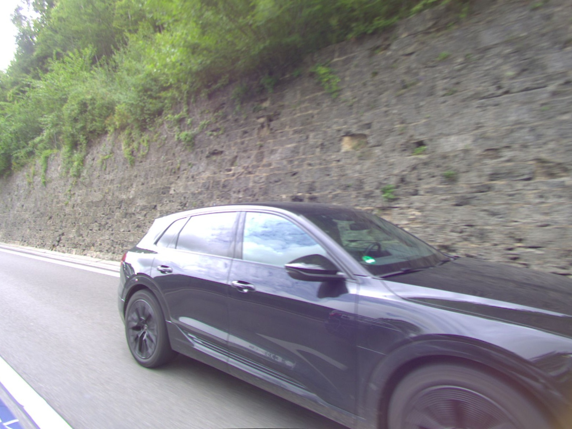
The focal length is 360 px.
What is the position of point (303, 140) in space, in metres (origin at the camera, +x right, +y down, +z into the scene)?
(0.36, -1.50, 7.47)

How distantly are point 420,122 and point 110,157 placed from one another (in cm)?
1193

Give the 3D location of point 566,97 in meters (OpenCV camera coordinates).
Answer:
(3.62, -1.48, 4.85)

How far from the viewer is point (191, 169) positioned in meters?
9.84

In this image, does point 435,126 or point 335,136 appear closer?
point 435,126

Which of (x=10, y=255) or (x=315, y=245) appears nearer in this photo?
(x=315, y=245)

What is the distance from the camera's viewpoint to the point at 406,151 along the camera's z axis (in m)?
6.07

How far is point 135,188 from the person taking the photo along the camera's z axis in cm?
1164

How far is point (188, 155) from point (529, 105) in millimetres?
7902

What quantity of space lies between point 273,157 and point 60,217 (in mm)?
12819

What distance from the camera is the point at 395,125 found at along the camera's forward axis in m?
6.26

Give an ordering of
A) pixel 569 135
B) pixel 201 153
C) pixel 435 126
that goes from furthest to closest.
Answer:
pixel 201 153 > pixel 435 126 > pixel 569 135

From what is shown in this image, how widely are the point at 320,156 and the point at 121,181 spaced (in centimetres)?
850

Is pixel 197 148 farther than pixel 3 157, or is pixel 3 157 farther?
pixel 3 157

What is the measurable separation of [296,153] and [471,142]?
3.24 m

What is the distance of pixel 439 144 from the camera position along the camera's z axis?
573cm

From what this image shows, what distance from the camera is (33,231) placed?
58.8ft

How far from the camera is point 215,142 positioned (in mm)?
9411

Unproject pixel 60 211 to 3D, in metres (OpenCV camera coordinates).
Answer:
(-10.45, -0.12, 15.97)

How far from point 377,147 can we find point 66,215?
14.5 m

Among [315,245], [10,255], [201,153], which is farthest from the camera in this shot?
[10,255]

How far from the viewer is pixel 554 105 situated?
16.2ft

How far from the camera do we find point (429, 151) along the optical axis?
5.86 m
